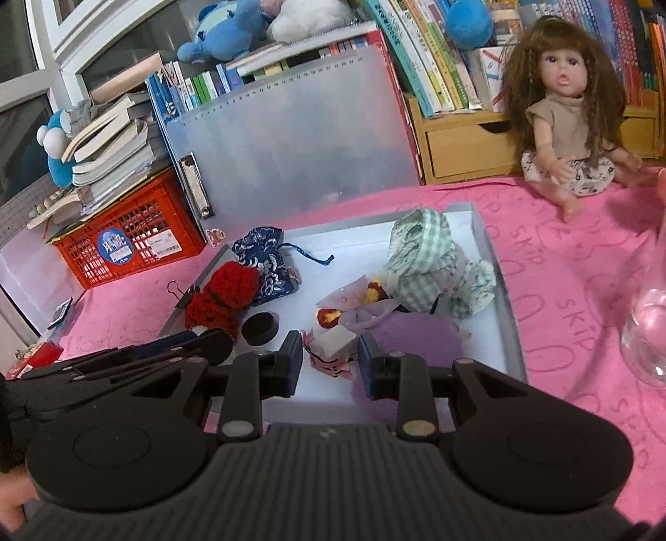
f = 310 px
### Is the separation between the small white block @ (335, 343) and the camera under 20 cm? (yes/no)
Yes.

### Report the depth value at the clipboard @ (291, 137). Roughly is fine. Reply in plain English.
The clipboard @ (291, 137) sits 38 cm from the camera.

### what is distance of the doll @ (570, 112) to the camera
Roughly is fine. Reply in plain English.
The camera is separated from the doll @ (570, 112) by 25 cm.

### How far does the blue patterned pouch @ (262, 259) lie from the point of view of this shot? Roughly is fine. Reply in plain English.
The blue patterned pouch @ (262, 259) lies at roughly 31 cm from the camera.

